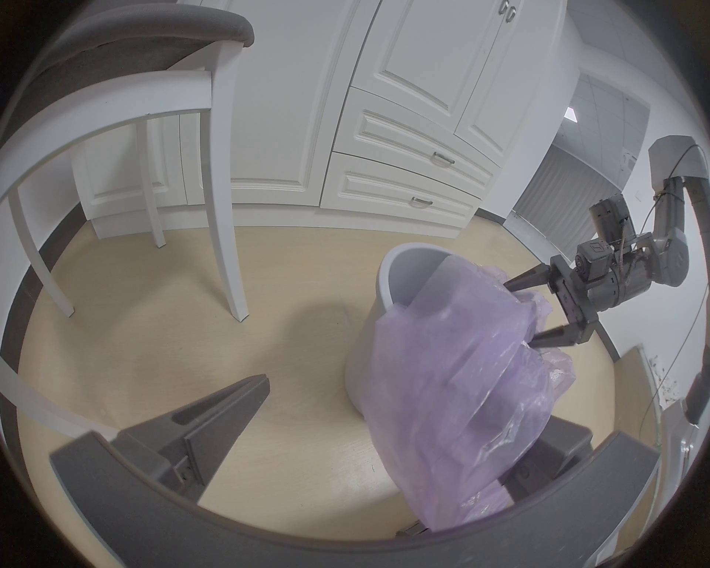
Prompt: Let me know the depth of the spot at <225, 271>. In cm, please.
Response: Around 25.3 cm.

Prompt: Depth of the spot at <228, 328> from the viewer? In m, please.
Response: Around 0.327 m.

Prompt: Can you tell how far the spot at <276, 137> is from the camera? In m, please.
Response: Around 0.390 m.

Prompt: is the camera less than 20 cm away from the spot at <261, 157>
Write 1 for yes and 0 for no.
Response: 0

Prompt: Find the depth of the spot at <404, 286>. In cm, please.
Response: Around 27.4 cm.

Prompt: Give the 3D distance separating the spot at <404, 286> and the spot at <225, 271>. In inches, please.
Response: Around 10.5 in.

